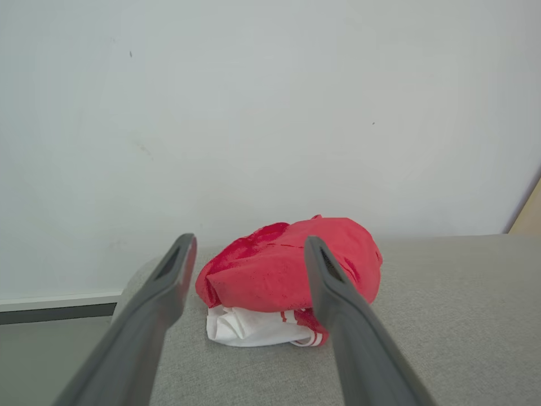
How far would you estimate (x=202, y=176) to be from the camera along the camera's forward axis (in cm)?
60.7

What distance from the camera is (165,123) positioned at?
1.766 feet

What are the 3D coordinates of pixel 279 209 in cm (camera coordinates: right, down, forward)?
(2.0, 1.7, 71.8)

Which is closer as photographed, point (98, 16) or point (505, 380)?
point (505, 380)

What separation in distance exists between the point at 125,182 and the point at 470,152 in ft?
3.226

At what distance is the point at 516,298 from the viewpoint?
1.222 feet

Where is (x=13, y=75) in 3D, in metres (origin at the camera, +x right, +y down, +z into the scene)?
(-0.419, -0.210, 0.420)

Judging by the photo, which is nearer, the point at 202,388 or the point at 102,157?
the point at 202,388

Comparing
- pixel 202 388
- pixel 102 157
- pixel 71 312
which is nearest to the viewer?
pixel 202 388

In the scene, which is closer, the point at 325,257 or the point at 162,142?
the point at 325,257

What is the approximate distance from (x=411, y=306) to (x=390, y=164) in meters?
0.534

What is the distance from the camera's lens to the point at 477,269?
0.447 m

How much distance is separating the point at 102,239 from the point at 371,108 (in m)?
0.696

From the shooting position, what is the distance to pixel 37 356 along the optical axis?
51.5cm

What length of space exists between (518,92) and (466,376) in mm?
960

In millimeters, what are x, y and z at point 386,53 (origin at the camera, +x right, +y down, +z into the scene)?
(257, -334, 649)

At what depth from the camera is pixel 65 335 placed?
0.576m

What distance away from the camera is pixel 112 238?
0.585 metres

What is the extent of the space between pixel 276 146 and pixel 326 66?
195 millimetres

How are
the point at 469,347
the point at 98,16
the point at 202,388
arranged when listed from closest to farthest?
the point at 202,388 → the point at 469,347 → the point at 98,16

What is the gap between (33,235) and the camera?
52.0cm

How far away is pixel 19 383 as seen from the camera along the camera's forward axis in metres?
0.459

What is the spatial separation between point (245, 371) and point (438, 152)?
2.769 ft
